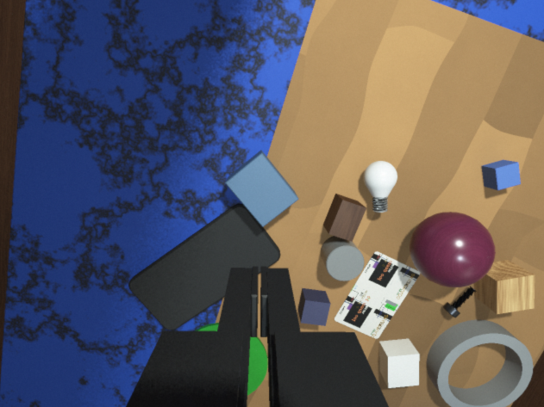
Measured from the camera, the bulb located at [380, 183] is 296 mm away.
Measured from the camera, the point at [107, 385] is 367 mm away.
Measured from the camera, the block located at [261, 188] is 287 mm away.
